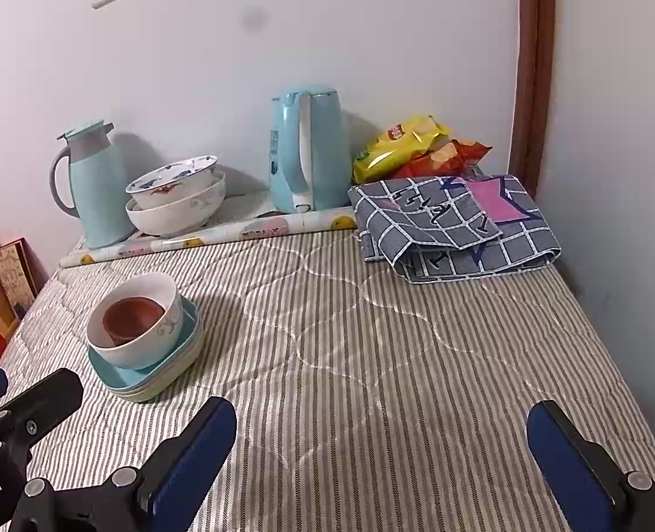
Q: Which is the more distant of the white bowl at (x=150, y=342) and the blue thermos jug at (x=91, y=187)?
Options: the white bowl | the blue thermos jug
A: the blue thermos jug
Q: Tell me which of the folded checked cloth at (x=451, y=227) and point (x=264, y=55) is more distant from the lens.
Options: point (x=264, y=55) | the folded checked cloth at (x=451, y=227)
A: point (x=264, y=55)
Q: Can you tell how far the blue electric kettle at (x=308, y=150) is from the camera?
Options: 133 mm | 66 mm | 267 mm | 536 mm
A: 536 mm
Q: What is the distance between the camera and point (x=399, y=495)?
Options: 239 mm | 64 mm | 33 mm | 124 mm
A: 239 mm
